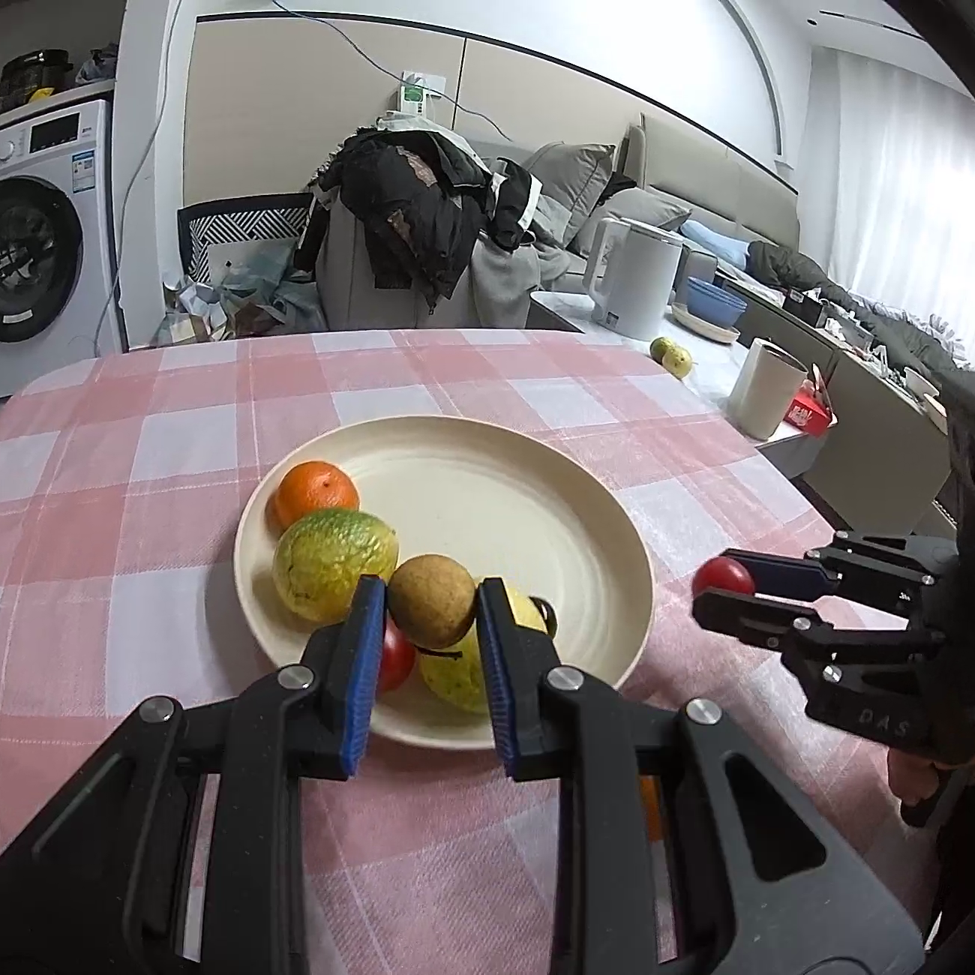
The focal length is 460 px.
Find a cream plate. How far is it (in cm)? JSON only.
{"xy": [482, 496], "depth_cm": 31.8}
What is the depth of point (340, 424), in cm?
36.6
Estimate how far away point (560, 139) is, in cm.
208.6
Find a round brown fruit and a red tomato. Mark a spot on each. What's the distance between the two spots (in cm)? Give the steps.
Round brown fruit: at (433, 590), depth ≈ 11.6 cm
Red tomato: at (391, 682), depth ≈ 18.6 cm
Difference in the image plane ≈ 6.4 cm
Depth difference = 18.6 - 11.6 = 7.0 cm
Straight-line distance = √(difference in the image plane² + depth difference²) = √(6.4² + 7.0²) = 9.5 cm
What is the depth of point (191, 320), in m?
1.32
